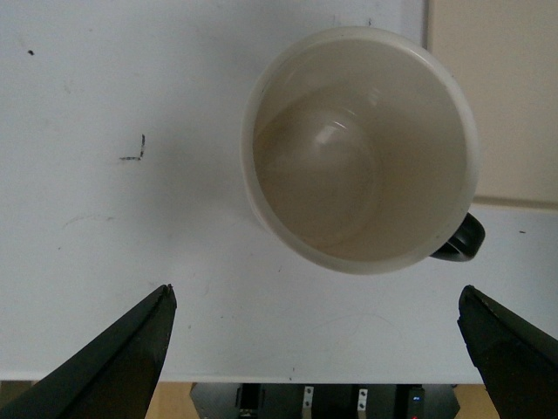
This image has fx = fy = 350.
what depth is the point at x=520, y=176 at
I need it in cm. Reply in plain English. Answer: It's roughly 24 cm from the lens.
what depth is the point at x=183, y=81 at
I need it in cm. Reply in plain English. Answer: It's roughly 21 cm from the lens.
what depth is the point at x=506, y=320 at
I need it in cm. Reply in plain English. Answer: It's roughly 8 cm from the lens.
what depth is the point at x=74, y=104 at
I need it in cm. Reply in plain English. Answer: It's roughly 20 cm from the lens.
what depth is the point at x=71, y=229 at
I need it in cm. Reply in plain English. Answer: It's roughly 20 cm from the lens.
